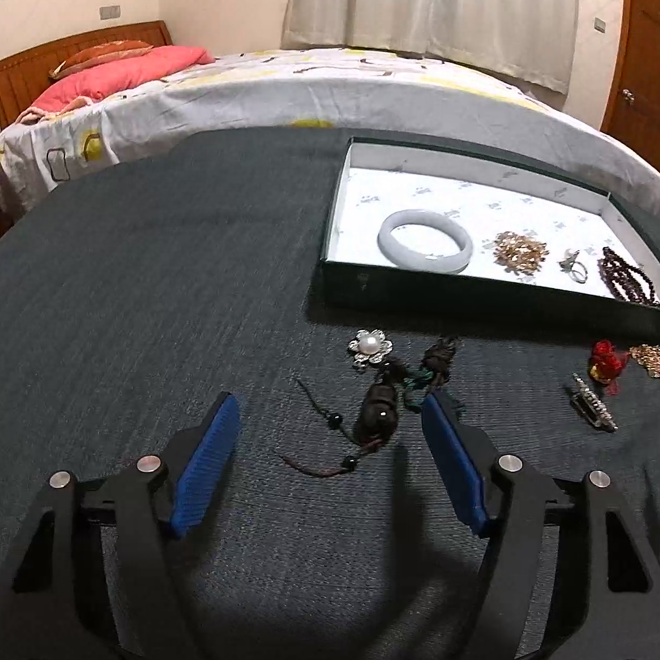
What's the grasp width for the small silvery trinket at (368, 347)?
About 0.8 inches, judging by the image.
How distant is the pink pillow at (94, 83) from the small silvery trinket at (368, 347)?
Straight line: 48.4 inches.
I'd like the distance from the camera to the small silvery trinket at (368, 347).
Roughly 6.4 inches from the viewpoint.
